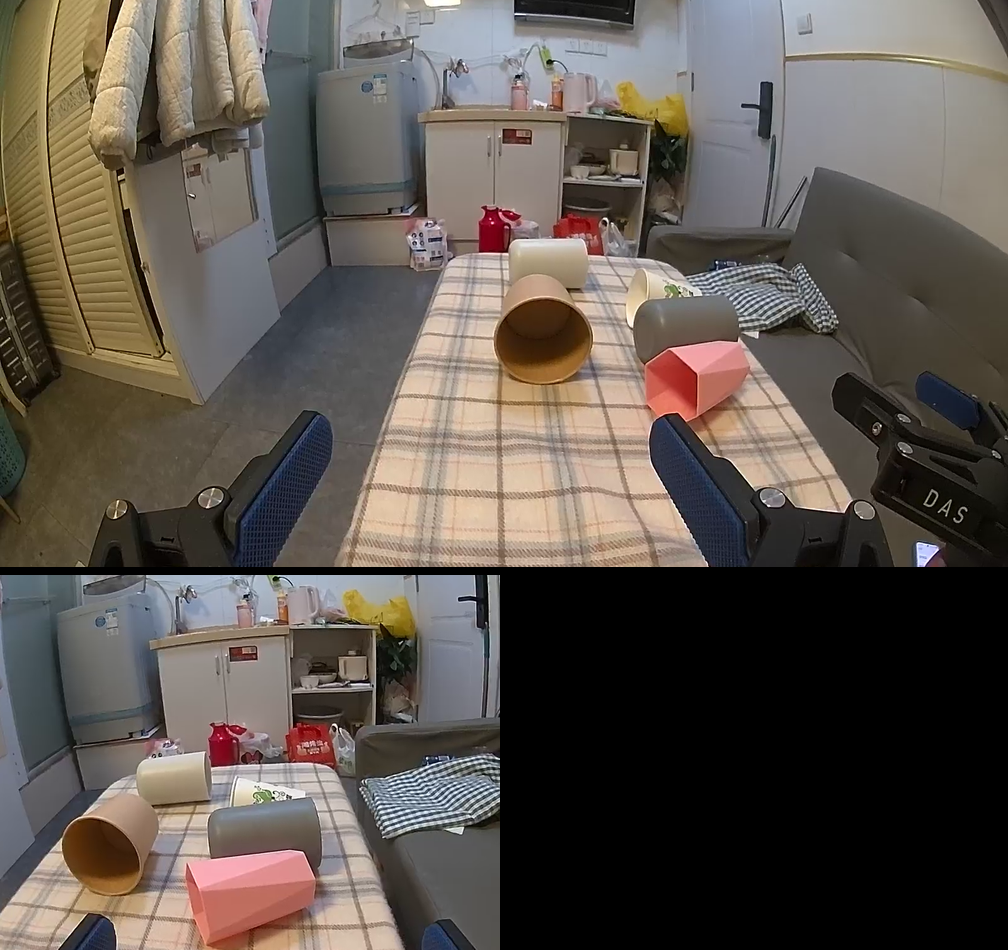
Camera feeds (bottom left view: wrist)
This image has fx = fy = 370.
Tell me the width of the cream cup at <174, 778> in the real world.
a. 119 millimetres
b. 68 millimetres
b.
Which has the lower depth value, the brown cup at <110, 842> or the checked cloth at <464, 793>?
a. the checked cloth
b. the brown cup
b.
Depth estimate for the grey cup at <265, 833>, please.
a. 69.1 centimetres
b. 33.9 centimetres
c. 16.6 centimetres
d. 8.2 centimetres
b.
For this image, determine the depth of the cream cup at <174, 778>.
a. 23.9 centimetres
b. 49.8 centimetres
b.
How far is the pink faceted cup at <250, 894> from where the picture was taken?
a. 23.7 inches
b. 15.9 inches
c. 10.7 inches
c.
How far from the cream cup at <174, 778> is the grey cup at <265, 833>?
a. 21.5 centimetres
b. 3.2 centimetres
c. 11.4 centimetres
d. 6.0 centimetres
a.
